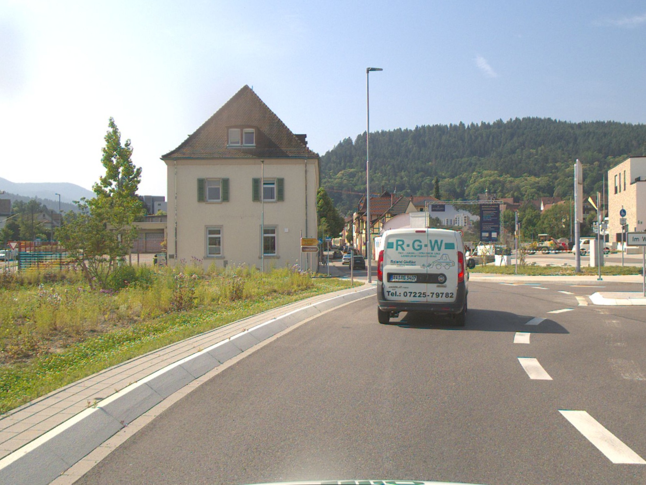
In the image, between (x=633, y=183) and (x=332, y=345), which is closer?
(x=332, y=345)

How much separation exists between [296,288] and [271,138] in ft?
101

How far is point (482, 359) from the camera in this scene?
8820 millimetres

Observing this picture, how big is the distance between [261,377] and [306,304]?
8.03 m

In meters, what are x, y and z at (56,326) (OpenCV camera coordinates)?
(-4.73, 1.42, 11.70)

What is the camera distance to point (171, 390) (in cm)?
678

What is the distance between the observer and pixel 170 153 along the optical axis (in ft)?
165

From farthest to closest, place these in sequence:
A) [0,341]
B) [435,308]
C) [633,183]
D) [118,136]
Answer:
[633,183]
[118,136]
[435,308]
[0,341]

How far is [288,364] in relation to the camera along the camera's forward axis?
846cm

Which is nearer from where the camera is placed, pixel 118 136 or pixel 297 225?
pixel 118 136

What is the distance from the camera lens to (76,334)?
11015 mm

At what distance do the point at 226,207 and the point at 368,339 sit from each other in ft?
133

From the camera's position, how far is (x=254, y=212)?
165 feet

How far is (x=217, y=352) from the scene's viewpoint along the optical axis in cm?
863

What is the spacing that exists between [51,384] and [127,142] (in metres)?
19.9

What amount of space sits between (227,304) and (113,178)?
12.1m

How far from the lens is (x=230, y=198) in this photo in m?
50.3

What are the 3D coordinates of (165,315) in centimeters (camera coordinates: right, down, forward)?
(-340, 149, 1414)

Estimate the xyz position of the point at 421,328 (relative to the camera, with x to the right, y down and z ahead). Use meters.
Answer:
(1.85, 1.54, 12.21)

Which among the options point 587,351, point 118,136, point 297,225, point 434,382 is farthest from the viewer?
point 297,225

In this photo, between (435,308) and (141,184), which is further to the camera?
(141,184)

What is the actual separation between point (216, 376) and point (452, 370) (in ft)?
9.42

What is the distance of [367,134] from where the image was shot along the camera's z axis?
25384 mm
